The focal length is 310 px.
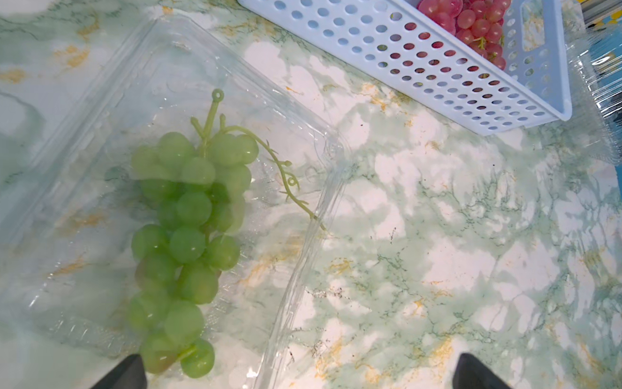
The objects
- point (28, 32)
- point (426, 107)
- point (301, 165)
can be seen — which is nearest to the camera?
point (28, 32)

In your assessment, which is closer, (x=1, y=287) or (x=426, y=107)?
(x=1, y=287)

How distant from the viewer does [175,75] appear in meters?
0.211

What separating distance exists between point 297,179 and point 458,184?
0.653 feet

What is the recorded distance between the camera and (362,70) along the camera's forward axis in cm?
29.5

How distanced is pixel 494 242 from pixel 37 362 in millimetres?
409

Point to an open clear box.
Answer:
(268,299)

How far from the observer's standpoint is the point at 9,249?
153 millimetres

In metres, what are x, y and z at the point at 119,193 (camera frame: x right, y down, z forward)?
(-0.115, -0.001, 0.183)

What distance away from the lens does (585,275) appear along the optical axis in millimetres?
470

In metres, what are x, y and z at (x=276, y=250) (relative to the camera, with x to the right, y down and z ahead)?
(-0.026, 0.038, 0.230)

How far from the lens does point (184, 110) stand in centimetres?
21.1

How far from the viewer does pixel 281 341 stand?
22.2 centimetres

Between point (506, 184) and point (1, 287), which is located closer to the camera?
point (1, 287)

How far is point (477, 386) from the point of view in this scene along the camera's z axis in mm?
83

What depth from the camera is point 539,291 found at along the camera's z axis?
0.400 meters

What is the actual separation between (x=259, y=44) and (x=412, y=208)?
196mm

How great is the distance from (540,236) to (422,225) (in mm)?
216
